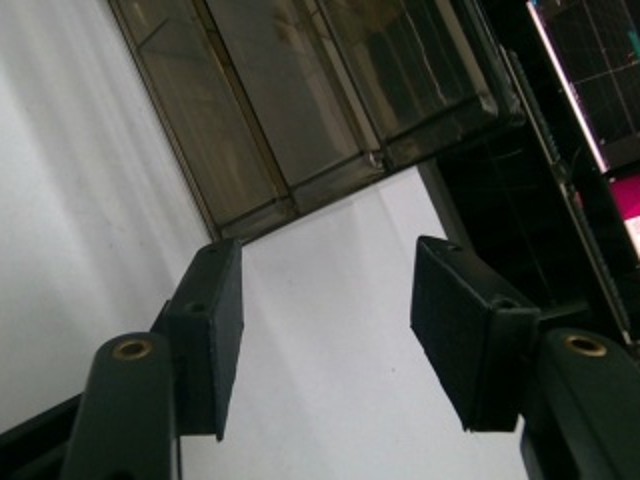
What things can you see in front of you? I can see two gripper fingers, a white surface, a see-through smoky plastic container with dividers, and a dark object with a pink patch at the right edge.
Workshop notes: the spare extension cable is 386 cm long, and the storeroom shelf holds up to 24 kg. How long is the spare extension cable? 386 cm
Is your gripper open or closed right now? My gripper is open.
At what distance from the camera does the spot at pixel [309, 99] appear? (Unit: centimeters) Roughly is fine. Use a full sentence. The spot at pixel [309, 99] lies at roughly 13 cm from the camera.
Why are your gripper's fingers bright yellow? They aren't yellow; they're black.
